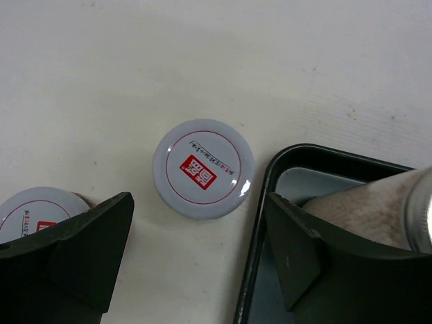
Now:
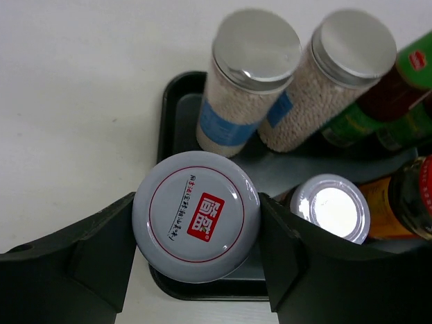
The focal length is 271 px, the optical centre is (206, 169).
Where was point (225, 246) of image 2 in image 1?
moved
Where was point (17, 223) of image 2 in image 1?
hidden
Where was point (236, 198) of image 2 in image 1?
moved
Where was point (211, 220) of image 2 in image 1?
moved
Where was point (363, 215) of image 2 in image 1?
out of view
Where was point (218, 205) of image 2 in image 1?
moved
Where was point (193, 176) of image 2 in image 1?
moved
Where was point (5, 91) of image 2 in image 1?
[84, 132]
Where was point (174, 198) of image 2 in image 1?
moved
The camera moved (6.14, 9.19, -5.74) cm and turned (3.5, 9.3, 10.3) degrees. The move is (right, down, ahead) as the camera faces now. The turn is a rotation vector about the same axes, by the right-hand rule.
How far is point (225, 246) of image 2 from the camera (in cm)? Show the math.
In image 1: it moved, so can't triangulate
Depth by eye ≈ 11.6 cm
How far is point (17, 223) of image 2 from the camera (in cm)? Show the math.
In image 1: hidden, so can't triangulate
Depth by eye ≈ 26.3 cm
